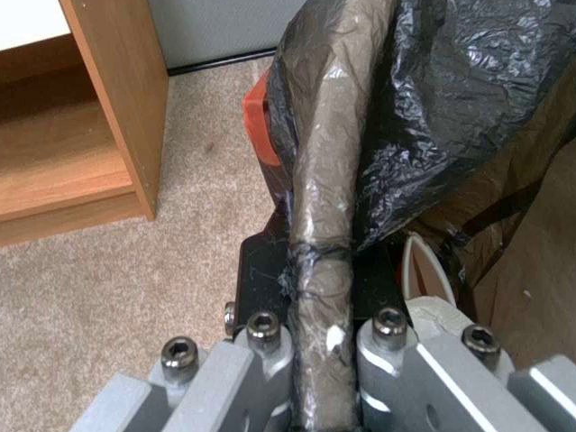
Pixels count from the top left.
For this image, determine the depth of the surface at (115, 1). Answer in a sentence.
Along the camera's viewing axis, the surface at (115, 1) is 26.2 inches out.

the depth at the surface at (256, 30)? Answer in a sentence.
The surface at (256, 30) appears at a camera distance of 35.8 inches.

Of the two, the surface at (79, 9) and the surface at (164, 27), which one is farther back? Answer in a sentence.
Between the surface at (164, 27) and the surface at (79, 9), the one that lies farther from the camera is the surface at (164, 27).

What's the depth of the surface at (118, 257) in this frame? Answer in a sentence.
In camera coordinates, the surface at (118, 257) has a depth of 27.8 inches.

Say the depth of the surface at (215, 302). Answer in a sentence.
The surface at (215, 302) lies at roughly 25.4 inches from the camera.

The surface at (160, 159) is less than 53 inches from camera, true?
Yes

